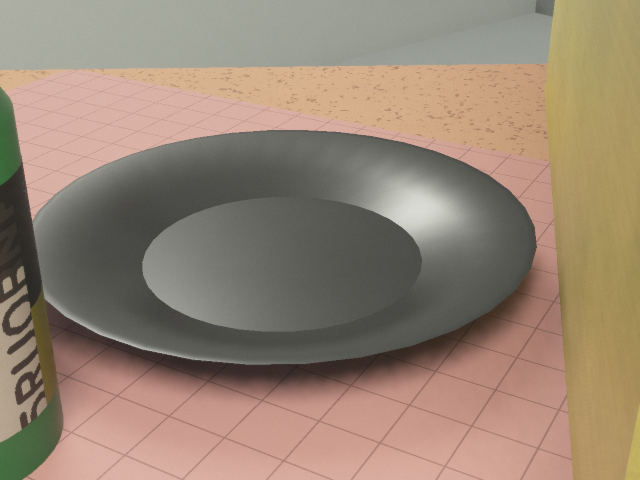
If I'm looking through this camera, how far away is the spot at (x=140, y=306)?
A: 0.48 m B: 0.30 m C: 0.19 m
-> B: 0.30 m
Checking: how far is the plate at (x=281, y=247) from the spot at (x=140, y=306)?
A: 0.07 m B: 0.04 m
-> A: 0.07 m
How much distance lies between the spot at (x=95, y=419) and the spot at (x=144, y=278), point to point?
A: 0.07 m B: 0.03 m
-> A: 0.07 m
Which of the spot at (x=144, y=278) and the spot at (x=95, y=419) is at the front, depth-wise?
A: the spot at (x=95, y=419) B: the spot at (x=144, y=278)
-> A: the spot at (x=95, y=419)
farther from camera: the spot at (x=441, y=403) than the plate at (x=281, y=247)?
A: No B: Yes
-> A: No
Guess how far the spot at (x=467, y=194) is from the lens.
A: 0.37 m B: 0.58 m
-> A: 0.37 m
So how far is the spot at (x=281, y=170) from the spot at (x=441, y=403)?
A: 0.10 m B: 0.24 m C: 0.16 m
-> C: 0.16 m
What's the distance to the spot at (x=301, y=245) from the camera position?
A: 0.53 m B: 0.35 m
-> B: 0.35 m
